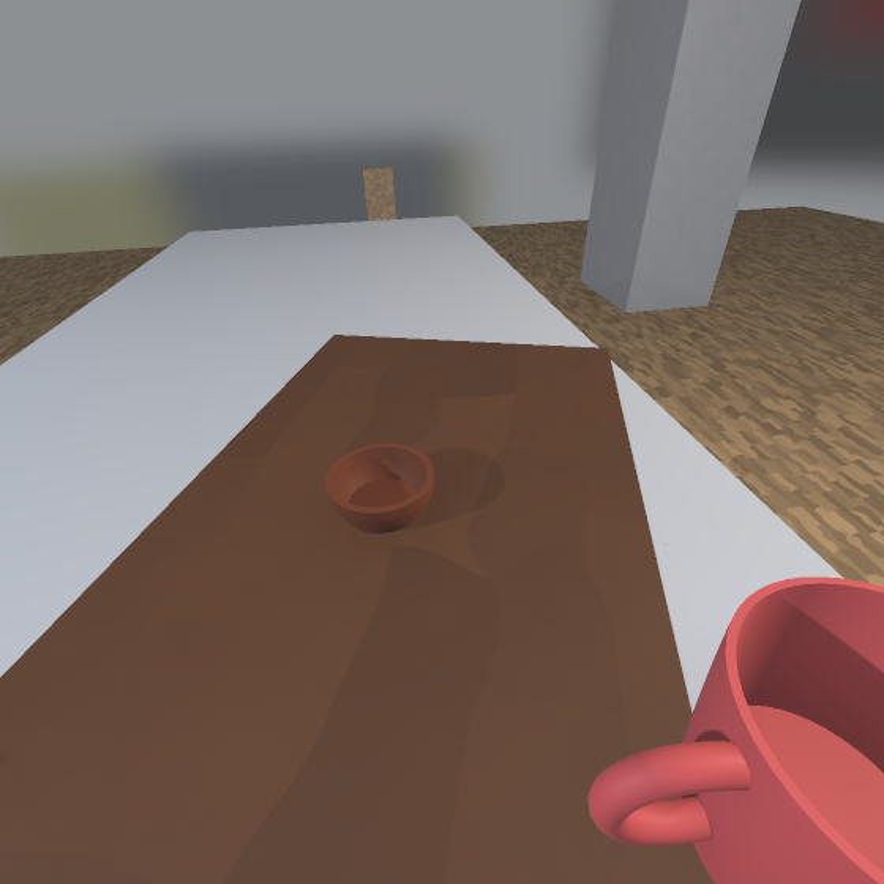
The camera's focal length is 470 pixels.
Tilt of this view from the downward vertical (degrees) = 55
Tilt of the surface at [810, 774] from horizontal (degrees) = 0
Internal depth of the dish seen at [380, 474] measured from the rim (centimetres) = 2.0
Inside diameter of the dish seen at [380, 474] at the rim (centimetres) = 5.2
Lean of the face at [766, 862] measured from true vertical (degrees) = 4
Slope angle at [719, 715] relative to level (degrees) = 87
